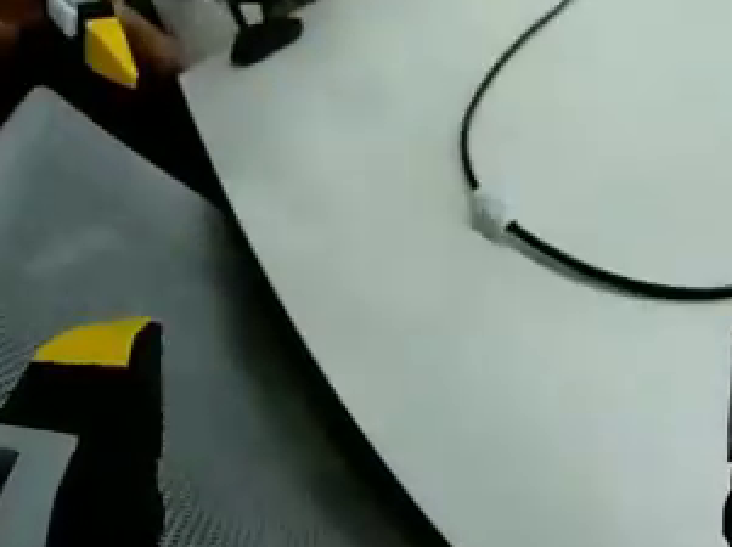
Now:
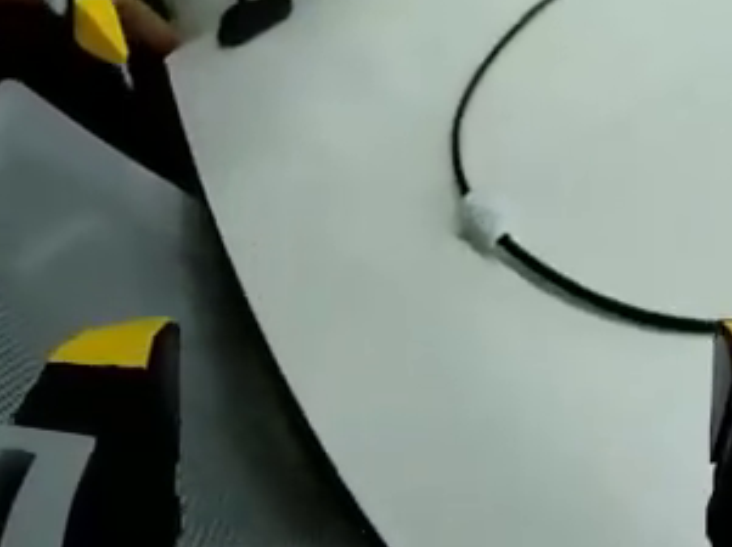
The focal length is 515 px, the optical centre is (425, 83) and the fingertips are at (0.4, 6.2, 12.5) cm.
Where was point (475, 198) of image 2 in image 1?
[484, 191]
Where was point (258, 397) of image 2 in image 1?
[287, 394]
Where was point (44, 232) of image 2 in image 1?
[82, 230]
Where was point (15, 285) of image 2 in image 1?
[46, 287]
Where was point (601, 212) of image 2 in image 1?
[597, 201]
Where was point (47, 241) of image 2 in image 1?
[85, 238]
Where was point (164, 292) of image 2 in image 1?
[194, 292]
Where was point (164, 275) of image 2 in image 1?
[193, 276]
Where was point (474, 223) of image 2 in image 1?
[484, 214]
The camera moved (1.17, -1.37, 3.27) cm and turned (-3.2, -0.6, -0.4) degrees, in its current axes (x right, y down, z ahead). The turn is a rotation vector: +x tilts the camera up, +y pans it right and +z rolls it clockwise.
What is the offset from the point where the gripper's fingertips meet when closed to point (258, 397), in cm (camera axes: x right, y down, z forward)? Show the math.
Match in image 1: (287, 394)
Lens distortion: too large to triangulate
Estimated depth: about 23.1 cm
Right of the camera: about -9.0 cm
Down from the camera: about 17.0 cm
From the fingertips = (right, down, depth) - fingertips = (-9.0, 17.0, 23.1) - (0.4, 6.2, 12.5) = (-9.4, 10.8, 10.6) cm
Between the fingers? no
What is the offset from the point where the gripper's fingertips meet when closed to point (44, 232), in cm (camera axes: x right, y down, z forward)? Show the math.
Match in image 1: (82, 230)
Lens distortion: too large to triangulate
Estimated depth: about 23.2 cm
Right of the camera: about -22.3 cm
Down from the camera: about 8.7 cm
From the fingertips = (right, down, depth) - fingertips = (-22.3, 8.7, 23.2) - (0.4, 6.2, 12.5) = (-22.7, 2.5, 10.7) cm
Between the fingers? no
